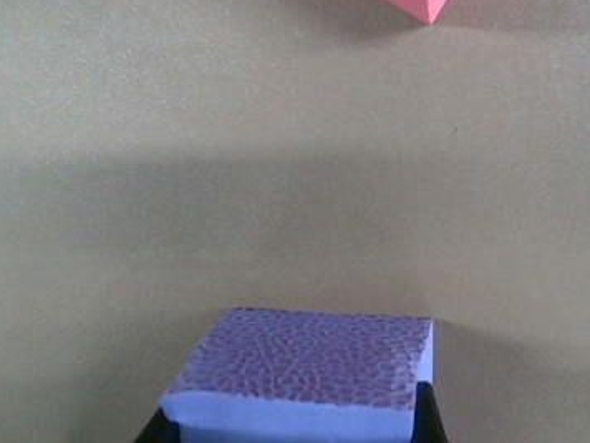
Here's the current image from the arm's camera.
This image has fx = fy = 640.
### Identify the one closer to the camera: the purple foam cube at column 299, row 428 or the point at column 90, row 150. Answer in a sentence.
Of the purple foam cube at column 299, row 428 and the point at column 90, row 150, the lower depth value goes to the purple foam cube at column 299, row 428.

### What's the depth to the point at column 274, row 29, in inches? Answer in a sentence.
The point at column 274, row 29 appears at a camera distance of 7.1 in.

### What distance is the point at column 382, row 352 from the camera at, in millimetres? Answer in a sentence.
The point at column 382, row 352 appears at a camera distance of 156 mm.

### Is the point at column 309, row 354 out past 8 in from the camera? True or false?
False.

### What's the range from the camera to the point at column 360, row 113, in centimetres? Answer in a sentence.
From the viewpoint of this photo, the point at column 360, row 113 is 17.8 cm away.

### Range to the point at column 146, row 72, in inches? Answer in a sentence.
The point at column 146, row 72 appears at a camera distance of 7.5 in.

